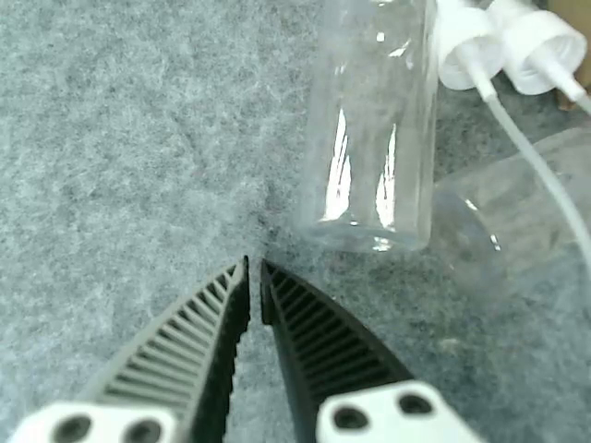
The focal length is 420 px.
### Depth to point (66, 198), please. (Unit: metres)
It's about 0.153 m away.

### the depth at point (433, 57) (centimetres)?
14.2 cm.

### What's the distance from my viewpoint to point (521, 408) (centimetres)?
The camera is 13.1 cm from point (521, 408).

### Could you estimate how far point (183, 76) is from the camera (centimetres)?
About 15.9 cm.

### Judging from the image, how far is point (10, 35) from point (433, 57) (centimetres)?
I get 16.5 cm.

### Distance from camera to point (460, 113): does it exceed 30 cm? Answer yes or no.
no

